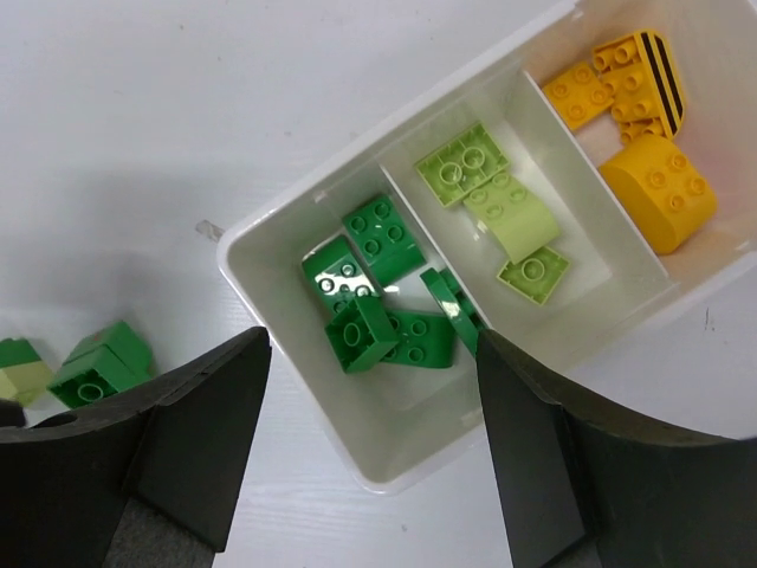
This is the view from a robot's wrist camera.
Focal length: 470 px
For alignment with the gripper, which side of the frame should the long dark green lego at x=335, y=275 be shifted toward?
right
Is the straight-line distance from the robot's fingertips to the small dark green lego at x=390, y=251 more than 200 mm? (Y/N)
N.
